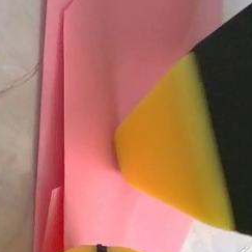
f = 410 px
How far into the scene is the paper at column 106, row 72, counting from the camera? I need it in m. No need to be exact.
0.11 m or so.

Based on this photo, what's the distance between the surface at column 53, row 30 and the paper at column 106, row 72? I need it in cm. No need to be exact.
Just about 2 cm.

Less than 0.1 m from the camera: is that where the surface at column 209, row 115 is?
yes

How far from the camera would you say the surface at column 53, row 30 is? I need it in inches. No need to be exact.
It's about 4 in away.

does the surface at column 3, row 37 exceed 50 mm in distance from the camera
yes

